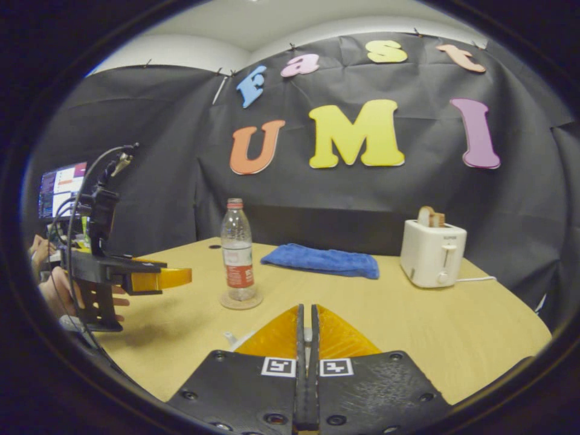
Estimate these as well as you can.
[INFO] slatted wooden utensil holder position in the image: Not in frame.
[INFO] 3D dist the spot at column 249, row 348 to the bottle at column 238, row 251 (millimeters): 261
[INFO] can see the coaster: Yes.
